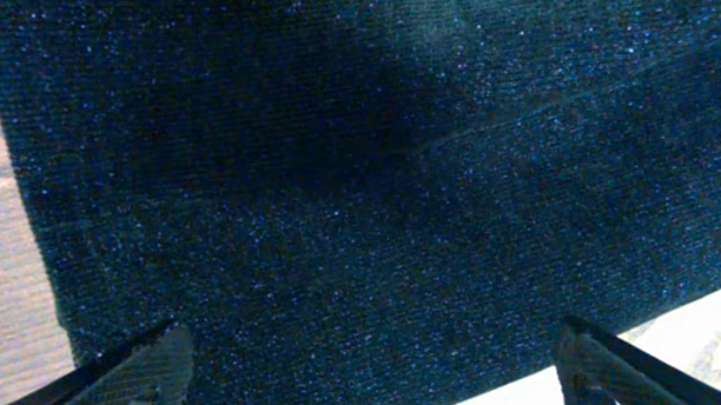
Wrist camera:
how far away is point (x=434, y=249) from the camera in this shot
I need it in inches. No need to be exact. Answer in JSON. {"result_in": 7}
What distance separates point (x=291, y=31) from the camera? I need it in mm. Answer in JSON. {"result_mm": 172}
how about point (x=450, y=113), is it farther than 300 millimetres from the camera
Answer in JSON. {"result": false}
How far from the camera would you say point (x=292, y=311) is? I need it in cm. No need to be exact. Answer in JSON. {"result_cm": 16}
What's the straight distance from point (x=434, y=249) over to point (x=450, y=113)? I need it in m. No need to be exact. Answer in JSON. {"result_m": 0.07}
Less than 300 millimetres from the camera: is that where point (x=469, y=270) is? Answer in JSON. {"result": true}
